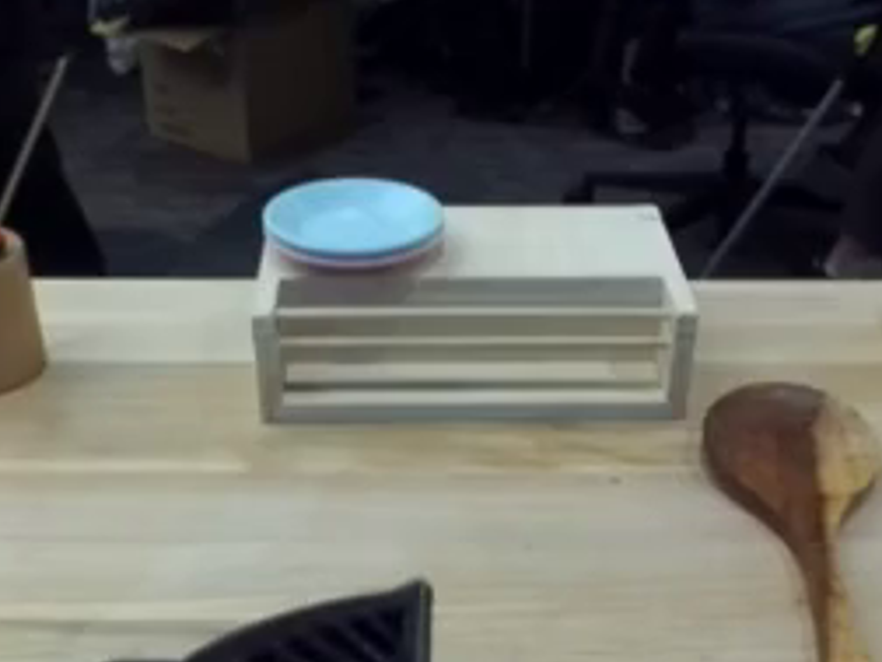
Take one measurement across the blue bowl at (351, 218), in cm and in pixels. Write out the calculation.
Actual span: about 7.8 cm
Edge pixels: (264, 218), (442, 218)
Apparent span = 442 - 264 = 178 px
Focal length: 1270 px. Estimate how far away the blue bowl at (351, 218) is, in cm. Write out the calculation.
Distance = focal length * actual span / apparent span = 1270 * 7.8 / 178 = 55.7 cm
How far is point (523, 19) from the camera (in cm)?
319.1
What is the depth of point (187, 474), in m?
0.52
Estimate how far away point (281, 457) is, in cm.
52.7
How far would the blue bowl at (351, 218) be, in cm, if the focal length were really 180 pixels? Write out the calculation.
Distance = focal length * actual span / apparent span = 180 * 7.8 / 178 = 7.9 cm
